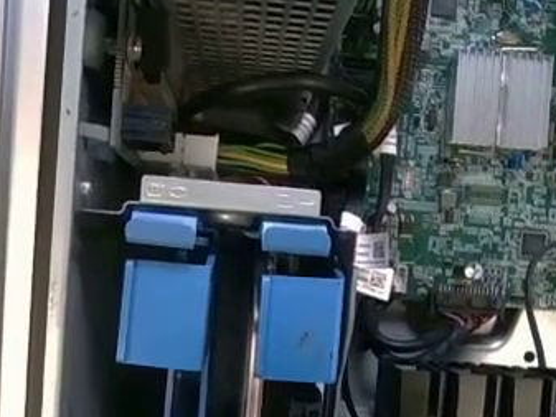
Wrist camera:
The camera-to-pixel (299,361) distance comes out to 16.0 cm.
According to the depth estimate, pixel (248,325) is 18.2 cm from the camera.
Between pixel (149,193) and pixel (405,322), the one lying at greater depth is pixel (405,322).
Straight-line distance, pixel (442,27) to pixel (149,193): 20.1 cm.
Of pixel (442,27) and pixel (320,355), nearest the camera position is pixel (320,355).
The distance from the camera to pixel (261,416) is 16.6 cm.
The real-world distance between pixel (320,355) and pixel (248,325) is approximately 2.9 cm.
